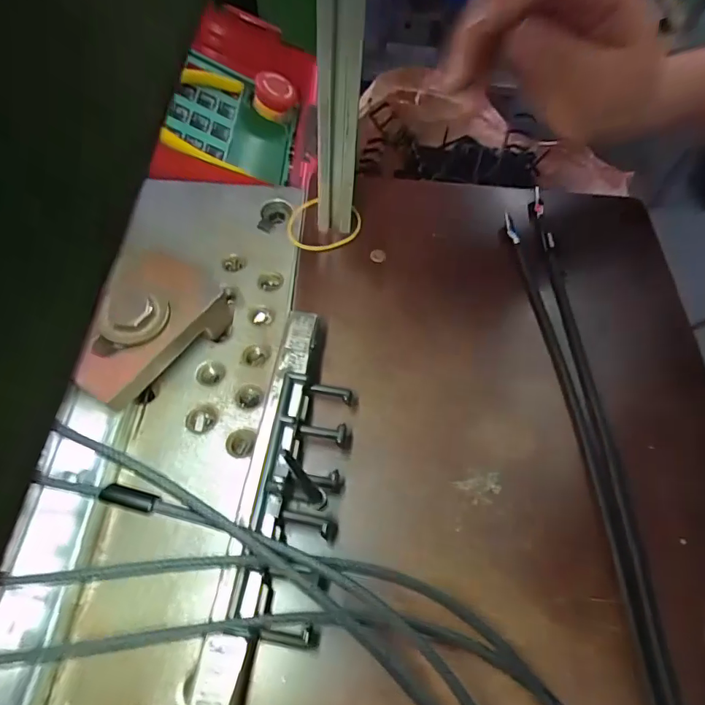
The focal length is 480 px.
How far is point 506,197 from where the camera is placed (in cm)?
32.6

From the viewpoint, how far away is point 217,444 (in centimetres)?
22.6

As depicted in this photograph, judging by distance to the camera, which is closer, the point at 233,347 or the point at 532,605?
the point at 532,605

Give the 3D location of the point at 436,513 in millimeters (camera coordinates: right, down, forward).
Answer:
(37, 72, 214)

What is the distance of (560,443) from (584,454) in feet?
0.039

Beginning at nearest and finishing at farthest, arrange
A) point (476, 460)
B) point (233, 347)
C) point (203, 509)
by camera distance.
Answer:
point (203, 509)
point (476, 460)
point (233, 347)

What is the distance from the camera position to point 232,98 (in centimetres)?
42.4

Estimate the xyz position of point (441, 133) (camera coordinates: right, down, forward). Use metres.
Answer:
(0.143, -0.350, 0.769)

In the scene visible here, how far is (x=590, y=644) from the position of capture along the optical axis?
7.55 inches

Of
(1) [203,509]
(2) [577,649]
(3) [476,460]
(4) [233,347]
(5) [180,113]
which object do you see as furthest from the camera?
(5) [180,113]

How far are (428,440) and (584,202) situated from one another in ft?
0.689

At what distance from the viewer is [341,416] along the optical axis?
0.236 meters

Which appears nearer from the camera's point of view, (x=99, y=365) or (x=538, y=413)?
(x=99, y=365)

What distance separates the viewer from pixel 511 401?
0.808ft

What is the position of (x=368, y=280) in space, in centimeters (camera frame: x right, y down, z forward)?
(0.9, -4.3, 28.6)

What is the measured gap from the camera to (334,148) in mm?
250

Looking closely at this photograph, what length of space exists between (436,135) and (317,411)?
0.683 meters

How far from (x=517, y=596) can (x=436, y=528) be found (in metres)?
0.041

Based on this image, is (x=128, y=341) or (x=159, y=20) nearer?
(x=128, y=341)

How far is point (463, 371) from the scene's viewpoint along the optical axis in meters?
0.257

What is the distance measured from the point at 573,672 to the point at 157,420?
207 millimetres

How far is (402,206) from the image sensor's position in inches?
11.99
